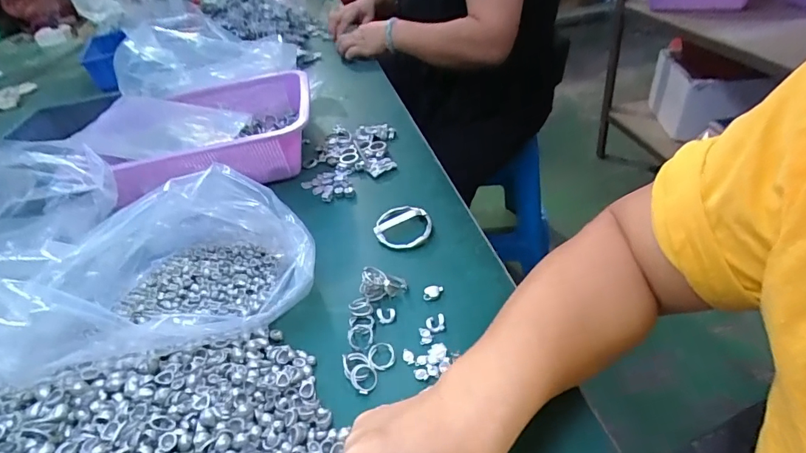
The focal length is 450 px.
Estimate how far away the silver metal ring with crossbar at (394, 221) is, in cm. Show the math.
Edges: (373, 228), (432, 228)
True size ≈ 6.2 cm
Apparent size = 432 - 373 = 59 px
Distance from the camera = focal length * true size / apparent size = 450 * 6.2 / 59 = 47.3 cm
